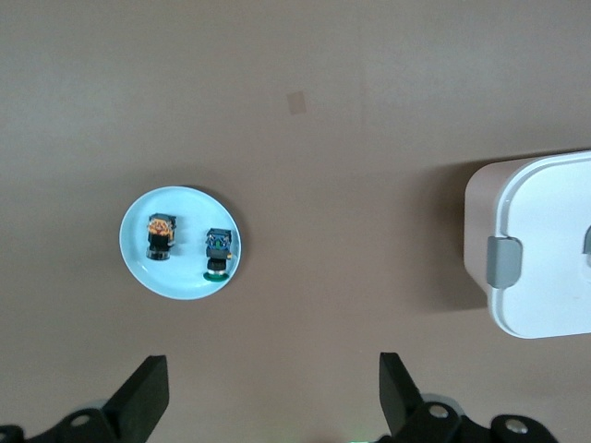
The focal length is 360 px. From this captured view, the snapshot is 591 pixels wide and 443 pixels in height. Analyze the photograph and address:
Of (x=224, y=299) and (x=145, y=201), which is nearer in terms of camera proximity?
(x=145, y=201)

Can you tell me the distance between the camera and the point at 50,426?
2.156ft

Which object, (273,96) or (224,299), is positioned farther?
(224,299)

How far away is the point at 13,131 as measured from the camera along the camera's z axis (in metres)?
0.509

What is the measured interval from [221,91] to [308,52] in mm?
134

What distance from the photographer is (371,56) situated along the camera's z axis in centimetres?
49.6

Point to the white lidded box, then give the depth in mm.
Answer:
(544, 245), 418 mm

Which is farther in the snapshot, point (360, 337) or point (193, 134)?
point (360, 337)

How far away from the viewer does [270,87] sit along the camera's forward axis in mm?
503

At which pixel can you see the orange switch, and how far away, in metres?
[160, 237], 0.527 metres

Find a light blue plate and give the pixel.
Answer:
(185, 279)

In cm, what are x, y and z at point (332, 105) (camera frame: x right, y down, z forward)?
(5.0, -17.2, 51.3)

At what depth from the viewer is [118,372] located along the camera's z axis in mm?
629

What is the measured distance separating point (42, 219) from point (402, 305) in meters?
0.594

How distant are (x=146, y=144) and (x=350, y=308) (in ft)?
1.358

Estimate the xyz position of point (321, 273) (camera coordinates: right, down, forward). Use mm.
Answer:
(38, 79, 587)

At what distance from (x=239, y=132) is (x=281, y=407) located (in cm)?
49.7

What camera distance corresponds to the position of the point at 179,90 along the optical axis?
1.642 feet

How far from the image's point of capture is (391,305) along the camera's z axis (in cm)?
60.8

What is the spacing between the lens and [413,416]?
0.105m
